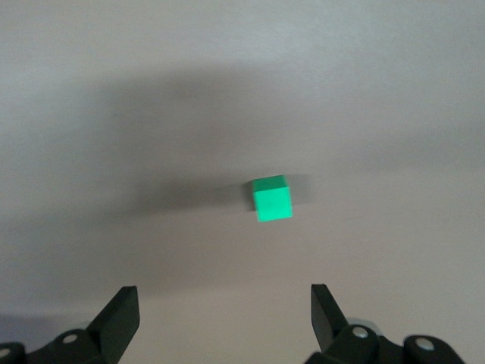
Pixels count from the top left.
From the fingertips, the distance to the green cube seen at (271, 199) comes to 0.153 m.
